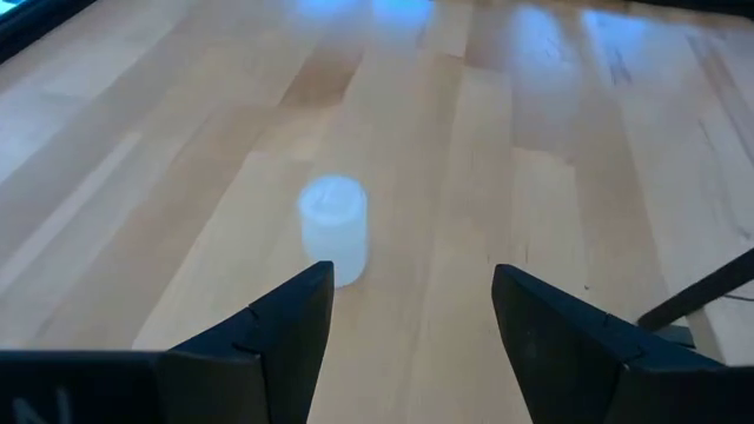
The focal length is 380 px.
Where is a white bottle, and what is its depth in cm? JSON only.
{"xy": [333, 196], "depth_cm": 17.8}
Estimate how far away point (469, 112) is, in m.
0.319
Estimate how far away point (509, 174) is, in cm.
27.8
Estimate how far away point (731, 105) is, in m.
0.347
